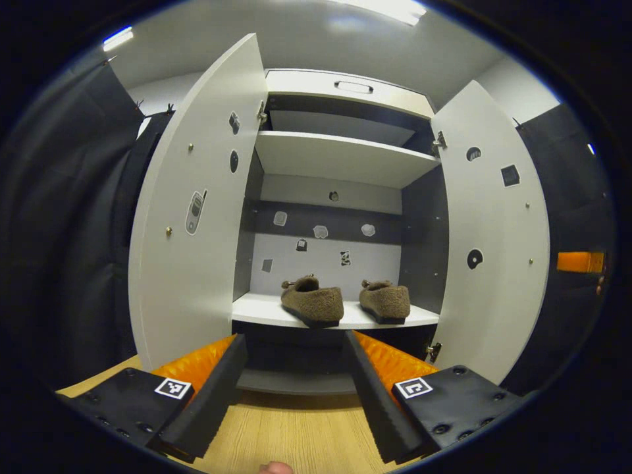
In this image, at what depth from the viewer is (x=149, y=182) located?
0.12m

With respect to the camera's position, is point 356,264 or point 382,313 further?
point 356,264

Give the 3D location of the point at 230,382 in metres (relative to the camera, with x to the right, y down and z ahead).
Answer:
(-0.047, 0.096, 0.086)

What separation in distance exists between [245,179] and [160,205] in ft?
0.95

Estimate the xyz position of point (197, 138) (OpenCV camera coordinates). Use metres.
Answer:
(-0.125, -0.124, 0.180)

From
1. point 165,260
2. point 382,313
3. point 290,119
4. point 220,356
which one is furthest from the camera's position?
point 290,119

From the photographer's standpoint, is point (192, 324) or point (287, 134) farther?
point (287, 134)

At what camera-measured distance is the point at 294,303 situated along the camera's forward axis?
0.43 m

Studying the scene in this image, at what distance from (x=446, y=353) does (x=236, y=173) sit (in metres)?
0.64

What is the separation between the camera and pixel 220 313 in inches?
12.36

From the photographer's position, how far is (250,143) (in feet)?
1.30

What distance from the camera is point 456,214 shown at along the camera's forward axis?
0.44 metres

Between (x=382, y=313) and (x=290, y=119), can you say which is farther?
(x=290, y=119)

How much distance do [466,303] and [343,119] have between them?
68.6 cm

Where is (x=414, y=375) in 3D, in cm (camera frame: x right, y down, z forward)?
(5.3, 7.9, 7.7)

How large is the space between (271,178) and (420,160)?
1.661 ft

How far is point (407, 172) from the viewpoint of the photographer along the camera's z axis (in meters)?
0.60

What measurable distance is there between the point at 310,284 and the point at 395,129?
629 mm

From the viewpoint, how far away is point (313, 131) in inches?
26.93

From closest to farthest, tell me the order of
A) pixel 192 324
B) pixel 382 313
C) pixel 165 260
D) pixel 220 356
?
pixel 220 356 < pixel 165 260 < pixel 192 324 < pixel 382 313

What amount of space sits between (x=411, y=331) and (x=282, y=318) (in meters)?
0.42

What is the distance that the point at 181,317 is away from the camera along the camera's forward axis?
0.597ft

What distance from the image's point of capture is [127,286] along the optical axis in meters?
0.62
